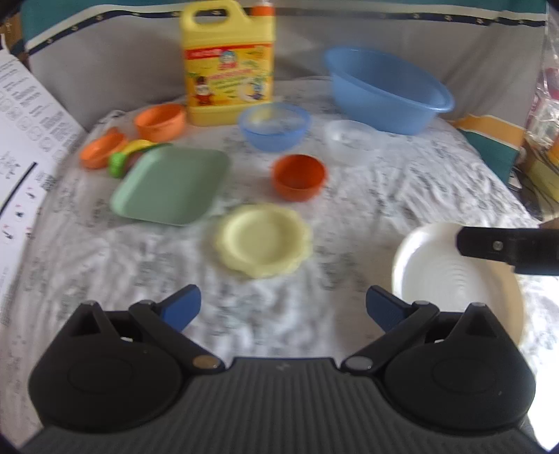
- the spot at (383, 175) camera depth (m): 0.36
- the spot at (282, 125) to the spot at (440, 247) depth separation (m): 0.17
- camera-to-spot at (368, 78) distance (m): 0.52
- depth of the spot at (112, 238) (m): 0.26
